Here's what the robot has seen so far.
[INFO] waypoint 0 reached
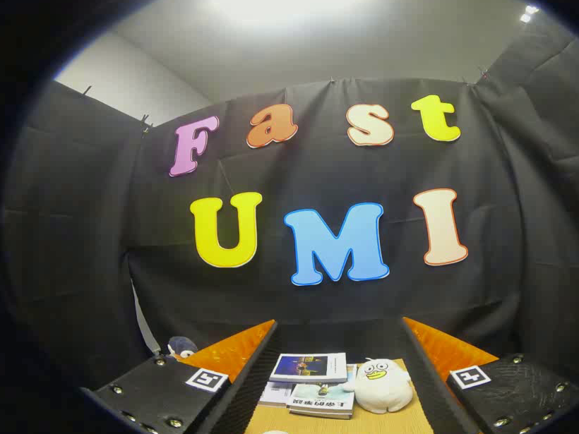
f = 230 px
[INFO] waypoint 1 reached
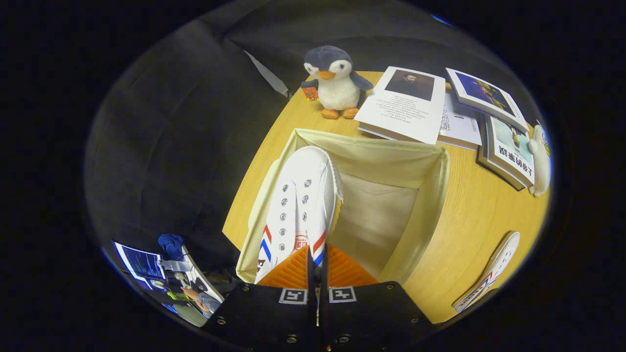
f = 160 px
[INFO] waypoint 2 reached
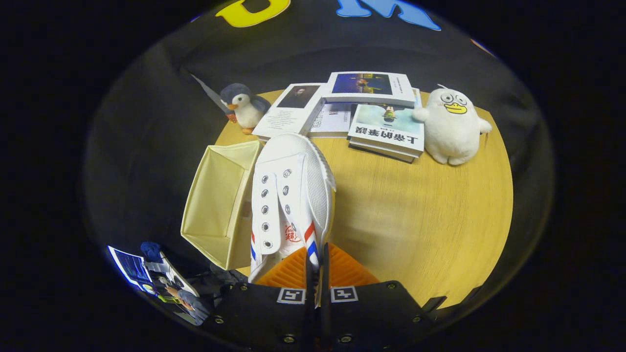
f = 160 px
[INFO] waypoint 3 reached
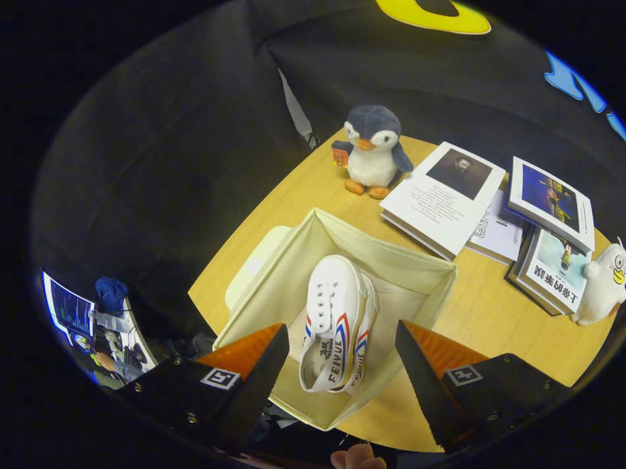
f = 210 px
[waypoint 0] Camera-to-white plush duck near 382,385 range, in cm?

37.0

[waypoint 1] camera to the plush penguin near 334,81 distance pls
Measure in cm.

29.0

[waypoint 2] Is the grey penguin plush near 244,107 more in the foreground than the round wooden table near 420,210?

No

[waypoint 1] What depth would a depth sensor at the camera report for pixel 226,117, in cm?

68.0

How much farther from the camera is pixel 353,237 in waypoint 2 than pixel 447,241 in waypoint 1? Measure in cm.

12.1

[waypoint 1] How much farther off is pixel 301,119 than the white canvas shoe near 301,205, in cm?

34.0

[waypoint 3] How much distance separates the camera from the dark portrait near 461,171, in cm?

35.8

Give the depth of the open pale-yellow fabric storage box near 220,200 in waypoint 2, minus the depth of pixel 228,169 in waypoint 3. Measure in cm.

-43.8

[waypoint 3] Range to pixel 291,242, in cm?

28.1

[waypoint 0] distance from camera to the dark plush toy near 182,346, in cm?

57.0

